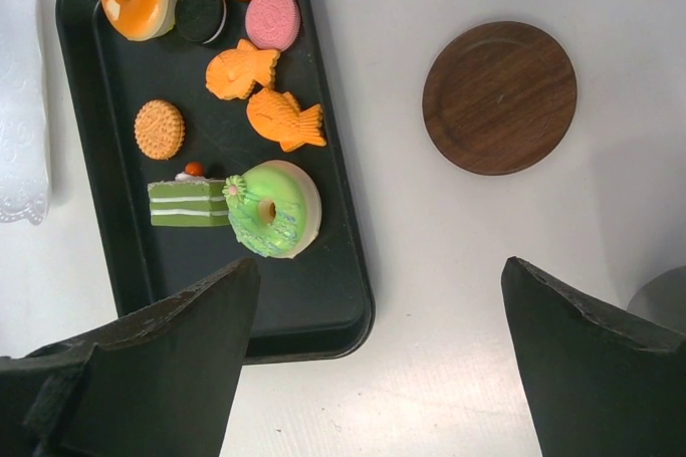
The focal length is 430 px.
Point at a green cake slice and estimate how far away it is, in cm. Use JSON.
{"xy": [188, 205], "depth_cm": 31.8}
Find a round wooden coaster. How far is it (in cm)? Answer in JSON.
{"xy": [501, 80], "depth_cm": 25.1}
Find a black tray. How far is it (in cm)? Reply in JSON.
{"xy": [314, 308], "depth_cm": 32.1}
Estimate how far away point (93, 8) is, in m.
0.38
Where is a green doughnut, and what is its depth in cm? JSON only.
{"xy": [270, 195], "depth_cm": 28.9}
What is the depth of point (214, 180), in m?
0.32
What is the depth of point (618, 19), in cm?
23.2
